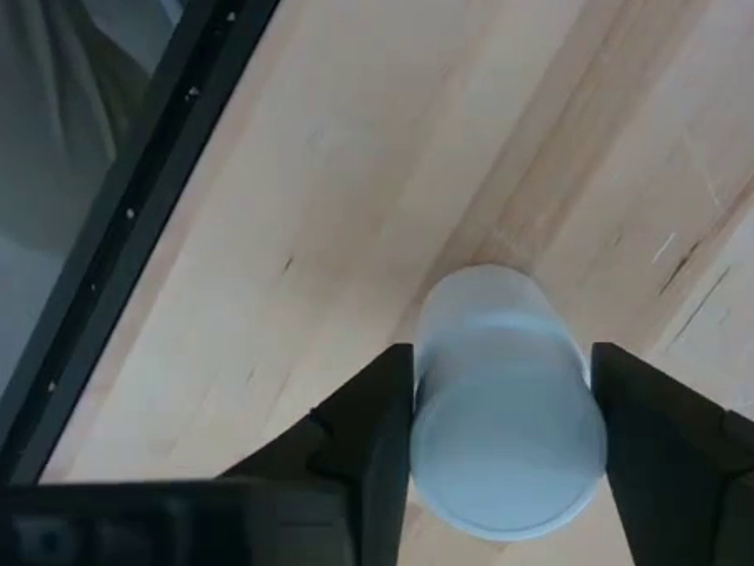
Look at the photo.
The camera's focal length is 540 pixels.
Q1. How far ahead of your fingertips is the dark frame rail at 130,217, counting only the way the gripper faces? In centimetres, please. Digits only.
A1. 6

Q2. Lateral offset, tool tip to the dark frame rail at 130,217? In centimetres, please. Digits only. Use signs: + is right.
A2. -11

